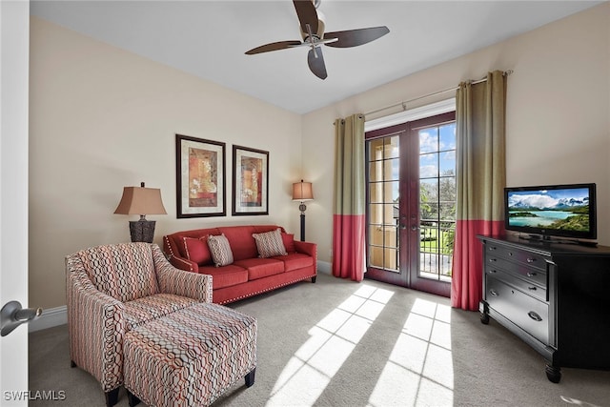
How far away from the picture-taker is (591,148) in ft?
7.29

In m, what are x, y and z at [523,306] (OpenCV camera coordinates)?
(1.74, 0.82, 2.03)

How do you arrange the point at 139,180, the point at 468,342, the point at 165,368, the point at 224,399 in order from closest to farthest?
the point at 165,368 < the point at 224,399 < the point at 468,342 < the point at 139,180

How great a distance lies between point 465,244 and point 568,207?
997 mm

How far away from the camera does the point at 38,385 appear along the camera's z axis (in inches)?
66.3

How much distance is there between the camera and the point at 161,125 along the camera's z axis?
10.5 ft

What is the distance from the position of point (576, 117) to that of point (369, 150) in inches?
90.9

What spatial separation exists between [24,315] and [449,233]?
3708 millimetres

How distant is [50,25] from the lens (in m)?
2.47

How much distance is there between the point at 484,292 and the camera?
255 centimetres

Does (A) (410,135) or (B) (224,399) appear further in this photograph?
(A) (410,135)

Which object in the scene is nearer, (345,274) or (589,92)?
(589,92)

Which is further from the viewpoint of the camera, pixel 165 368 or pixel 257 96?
pixel 257 96

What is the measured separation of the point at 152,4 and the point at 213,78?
1345 millimetres

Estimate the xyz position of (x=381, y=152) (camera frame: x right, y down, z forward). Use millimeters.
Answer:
(1197, -788, 3984)

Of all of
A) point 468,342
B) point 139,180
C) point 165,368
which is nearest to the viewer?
point 165,368

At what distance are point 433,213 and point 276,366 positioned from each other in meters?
2.70

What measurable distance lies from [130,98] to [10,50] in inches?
110

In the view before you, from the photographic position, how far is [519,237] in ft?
7.64

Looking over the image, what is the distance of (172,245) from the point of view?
3.03m

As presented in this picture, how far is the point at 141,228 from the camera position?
2666mm

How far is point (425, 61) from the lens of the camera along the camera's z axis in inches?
124

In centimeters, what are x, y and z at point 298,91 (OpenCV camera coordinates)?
(-10, -174, 396)
